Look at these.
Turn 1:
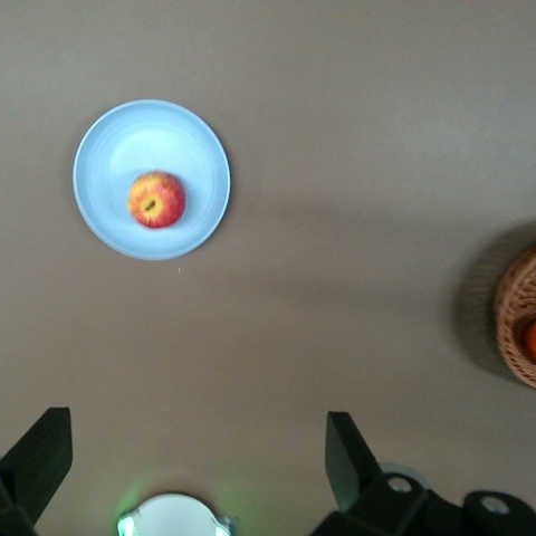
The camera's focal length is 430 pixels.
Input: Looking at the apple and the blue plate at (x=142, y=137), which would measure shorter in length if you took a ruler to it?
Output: The apple.
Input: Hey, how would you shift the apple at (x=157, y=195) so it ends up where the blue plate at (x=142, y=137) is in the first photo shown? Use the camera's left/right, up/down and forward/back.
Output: 2.6 cm left / 8.2 cm up / 3.5 cm forward.
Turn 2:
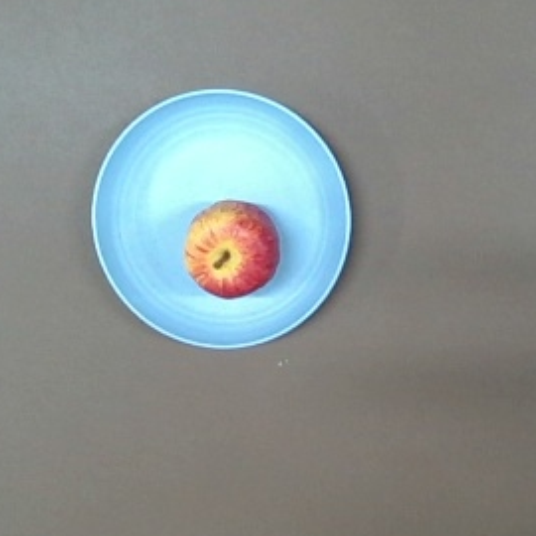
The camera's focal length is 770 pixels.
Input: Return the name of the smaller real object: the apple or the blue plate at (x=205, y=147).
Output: The apple.
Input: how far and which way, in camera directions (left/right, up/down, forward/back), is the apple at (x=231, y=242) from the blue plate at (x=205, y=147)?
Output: 2.5 cm right / 7.8 cm down / 4.2 cm back.
